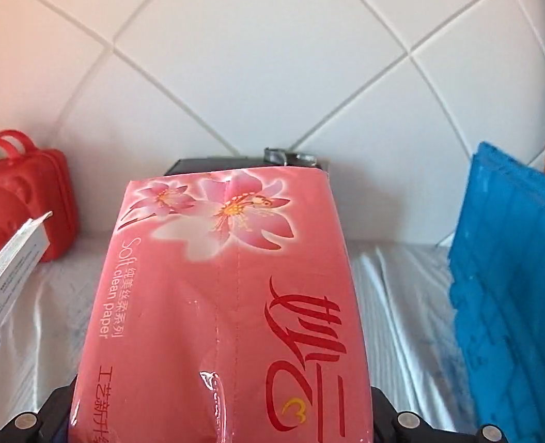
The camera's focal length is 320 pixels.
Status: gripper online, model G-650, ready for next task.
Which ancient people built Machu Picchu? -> The Inca
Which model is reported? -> The reported model is G-650.
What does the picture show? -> A pink packet with a flower design is held up close to the camera, with a red case and a blue object on either side and a white tiled wall behind.
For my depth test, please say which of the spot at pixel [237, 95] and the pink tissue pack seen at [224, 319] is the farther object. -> spot at pixel [237, 95]
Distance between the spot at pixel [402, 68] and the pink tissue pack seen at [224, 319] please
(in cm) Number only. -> 68.4
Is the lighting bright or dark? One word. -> Bright
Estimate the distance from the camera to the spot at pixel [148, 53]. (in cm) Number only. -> 55.9
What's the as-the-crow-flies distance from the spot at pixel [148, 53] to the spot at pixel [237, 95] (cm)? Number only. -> 20.7
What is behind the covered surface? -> A white tiled wall
